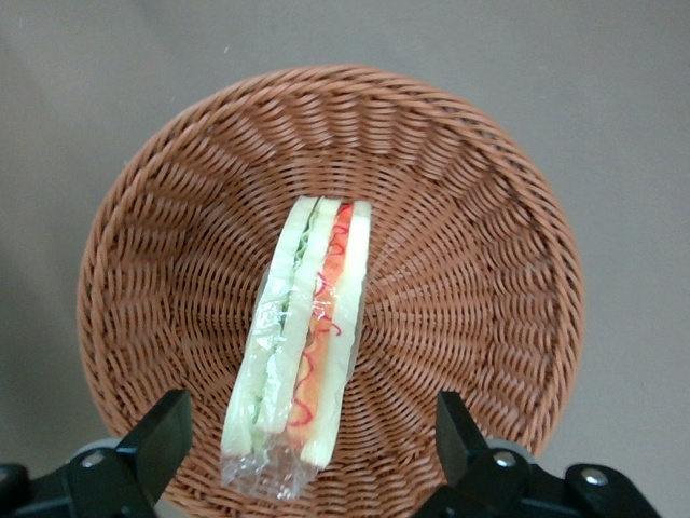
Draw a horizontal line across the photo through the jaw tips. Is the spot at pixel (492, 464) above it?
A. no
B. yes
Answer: A
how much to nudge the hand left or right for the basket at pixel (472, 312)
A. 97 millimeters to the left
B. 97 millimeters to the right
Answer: B
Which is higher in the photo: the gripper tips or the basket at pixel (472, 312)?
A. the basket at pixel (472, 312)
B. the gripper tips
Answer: A
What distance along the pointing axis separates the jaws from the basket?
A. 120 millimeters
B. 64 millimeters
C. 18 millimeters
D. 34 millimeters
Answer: A
